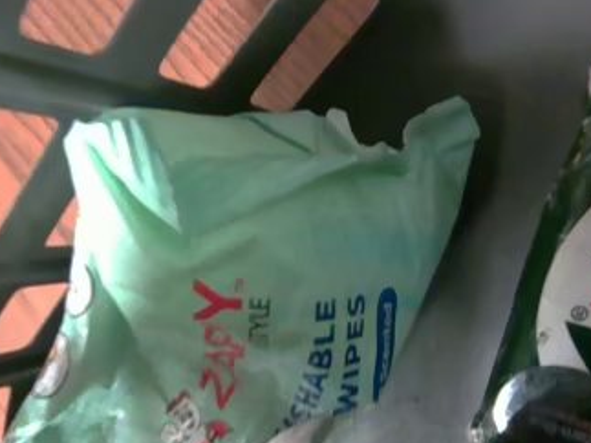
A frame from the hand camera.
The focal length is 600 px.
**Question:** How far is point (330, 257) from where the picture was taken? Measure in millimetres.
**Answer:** Approx. 86 millimetres.

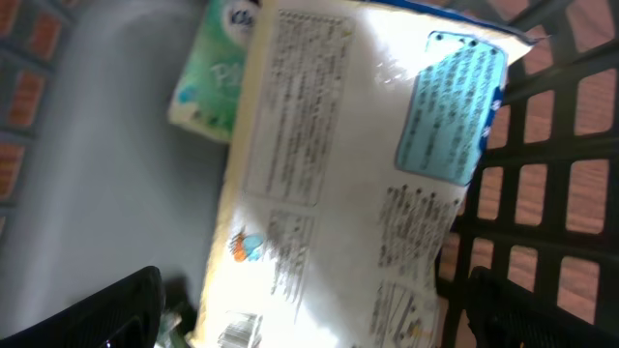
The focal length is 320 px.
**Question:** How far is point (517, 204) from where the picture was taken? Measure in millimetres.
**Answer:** Approx. 138 millimetres.

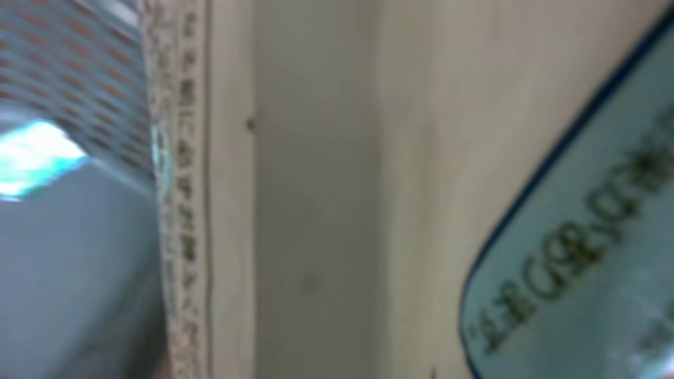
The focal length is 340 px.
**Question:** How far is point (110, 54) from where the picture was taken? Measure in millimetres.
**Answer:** Approx. 292 millimetres.

